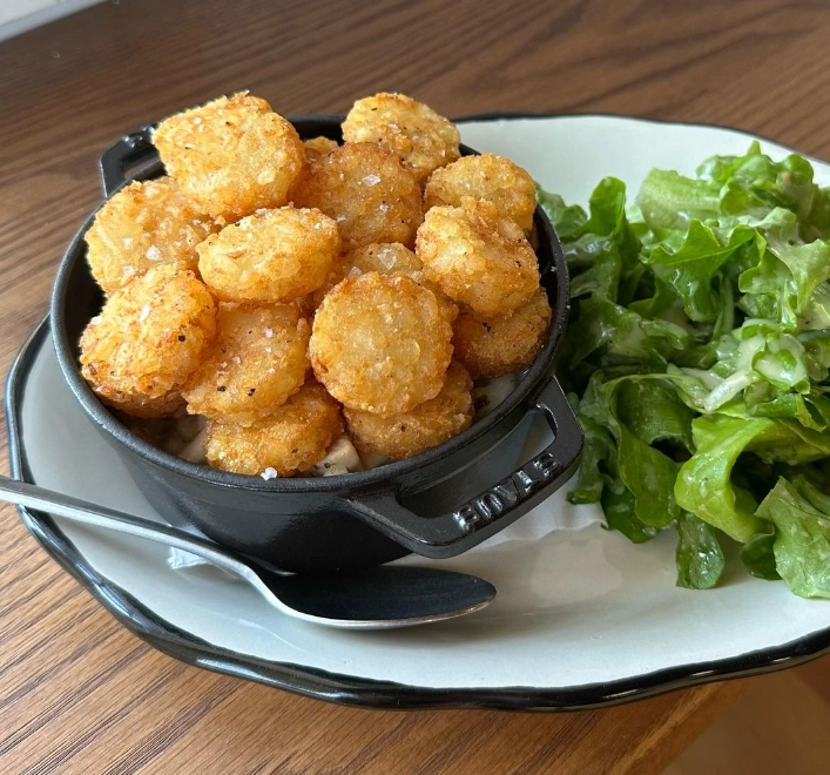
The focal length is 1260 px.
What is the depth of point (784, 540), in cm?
31.6
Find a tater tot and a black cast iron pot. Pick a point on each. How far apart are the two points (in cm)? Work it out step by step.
Tater tot: at (231, 155), depth ≈ 30.2 cm
Black cast iron pot: at (351, 501), depth ≈ 28.3 cm
Offset across the image ≈ 8.6 cm
Depth offset = 30.2 - 28.3 = 1.9 cm
Straight-line distance = √(offset across the image² + depth offset²) = √(8.6² + 1.9²) = 8.8 cm
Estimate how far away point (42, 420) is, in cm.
33.3
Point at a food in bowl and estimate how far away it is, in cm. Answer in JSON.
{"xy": [314, 288], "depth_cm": 29.6}
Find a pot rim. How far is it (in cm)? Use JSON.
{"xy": [299, 484], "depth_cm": 28.1}
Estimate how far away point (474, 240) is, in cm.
29.4
